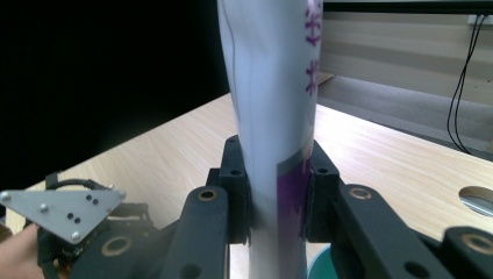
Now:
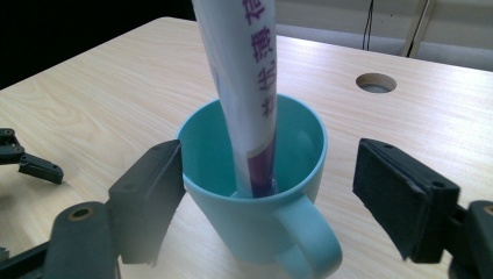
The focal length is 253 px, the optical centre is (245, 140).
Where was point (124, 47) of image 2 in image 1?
[220, 112]
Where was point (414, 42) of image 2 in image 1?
out of view
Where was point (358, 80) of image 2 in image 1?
[461, 192]
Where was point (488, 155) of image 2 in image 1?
out of view
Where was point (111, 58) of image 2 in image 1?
[208, 123]
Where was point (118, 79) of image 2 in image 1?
[215, 148]
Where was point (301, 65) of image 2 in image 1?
[393, 162]
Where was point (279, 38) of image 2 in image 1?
[368, 125]
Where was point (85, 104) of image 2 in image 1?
[188, 170]
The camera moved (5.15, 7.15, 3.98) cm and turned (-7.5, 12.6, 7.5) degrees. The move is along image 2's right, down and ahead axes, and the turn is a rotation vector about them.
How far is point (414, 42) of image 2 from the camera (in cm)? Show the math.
In image 1: out of view, so can't triangulate
Depth by eye ≈ 119.8 cm
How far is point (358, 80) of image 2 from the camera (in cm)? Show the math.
In image 1: (461, 192)
Lens distortion: small
With the camera's turn undone = (461, 192) rotated by (7.5, -12.6, -7.5) degrees = (379, 132)
Parallax in y = 132 - 80 = 52 px
Pixels from centre = 132 - 140 = -8 px
Depth = (focal length * move down - pixels from centre * move ahead) / parallax = (253 * 7.15 - (-8) * 3.98) / 52 = (1808.95 - (-31.84)) / 52 = 1840.79 / 52 = 35.4 cm
